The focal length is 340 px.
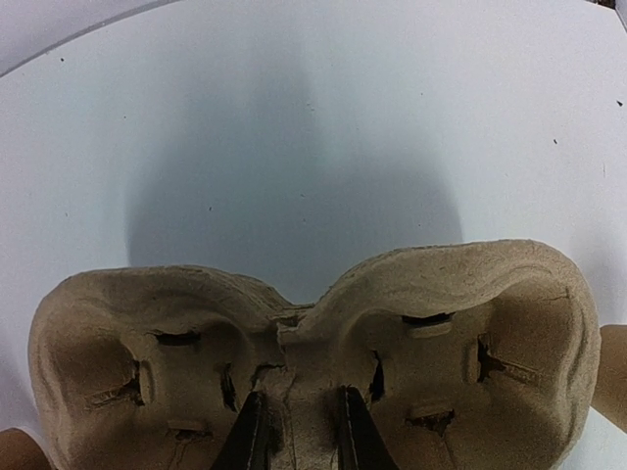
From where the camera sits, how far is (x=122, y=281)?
9.6cm

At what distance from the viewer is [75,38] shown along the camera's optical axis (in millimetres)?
233

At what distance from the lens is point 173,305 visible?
0.308 ft

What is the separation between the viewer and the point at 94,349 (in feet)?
0.36

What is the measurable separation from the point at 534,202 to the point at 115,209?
30.5 centimetres

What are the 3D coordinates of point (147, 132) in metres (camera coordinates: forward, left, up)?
(0.220, 0.116, 0.075)

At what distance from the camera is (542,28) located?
216 millimetres

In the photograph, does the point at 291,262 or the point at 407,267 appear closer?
the point at 407,267

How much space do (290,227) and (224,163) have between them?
0.06m

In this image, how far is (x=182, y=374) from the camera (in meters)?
0.13

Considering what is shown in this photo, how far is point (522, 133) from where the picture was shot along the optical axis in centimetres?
21.0

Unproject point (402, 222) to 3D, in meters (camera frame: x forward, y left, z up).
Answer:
(0.209, -0.061, 0.008)

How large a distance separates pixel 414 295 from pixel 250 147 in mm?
162

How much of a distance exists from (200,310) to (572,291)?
12.0cm

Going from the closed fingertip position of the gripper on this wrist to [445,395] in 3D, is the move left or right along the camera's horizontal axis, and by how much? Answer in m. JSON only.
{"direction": "right", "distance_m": 0.062}

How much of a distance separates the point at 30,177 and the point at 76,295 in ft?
0.72

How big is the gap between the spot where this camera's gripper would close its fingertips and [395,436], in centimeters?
6.3

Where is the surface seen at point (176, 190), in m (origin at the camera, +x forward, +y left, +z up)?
(0.216, 0.088, 0.031)

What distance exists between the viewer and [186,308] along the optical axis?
0.09 meters

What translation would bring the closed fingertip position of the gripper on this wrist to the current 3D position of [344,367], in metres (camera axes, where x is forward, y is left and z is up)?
(0.003, -0.012, 0.012)

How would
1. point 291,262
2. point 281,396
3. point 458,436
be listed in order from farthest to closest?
point 291,262
point 458,436
point 281,396

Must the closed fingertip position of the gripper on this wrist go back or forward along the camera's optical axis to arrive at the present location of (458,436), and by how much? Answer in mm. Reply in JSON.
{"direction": "forward", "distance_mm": 27}

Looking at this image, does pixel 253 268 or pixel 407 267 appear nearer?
pixel 407 267

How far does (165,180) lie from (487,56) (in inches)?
10.36

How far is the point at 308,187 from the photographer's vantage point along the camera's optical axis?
0.21 m

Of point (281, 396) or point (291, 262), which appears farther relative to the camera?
point (291, 262)

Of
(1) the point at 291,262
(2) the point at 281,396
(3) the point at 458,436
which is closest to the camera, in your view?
(2) the point at 281,396
